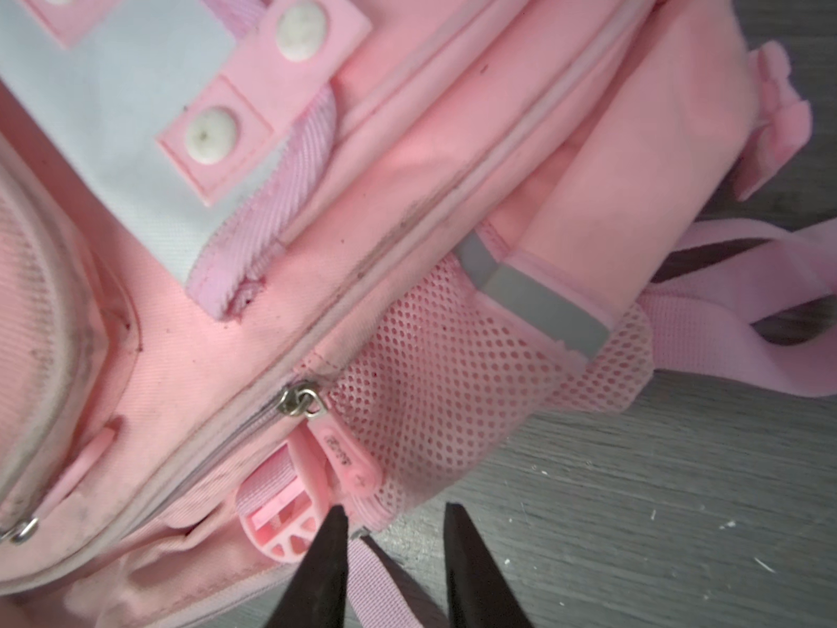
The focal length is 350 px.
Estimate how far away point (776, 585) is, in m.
0.134
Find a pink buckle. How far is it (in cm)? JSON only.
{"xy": [263, 88], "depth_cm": 8.4}
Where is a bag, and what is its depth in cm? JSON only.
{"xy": [295, 238], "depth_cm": 9.1}
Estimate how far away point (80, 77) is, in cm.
9.1
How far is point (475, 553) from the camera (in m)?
0.075
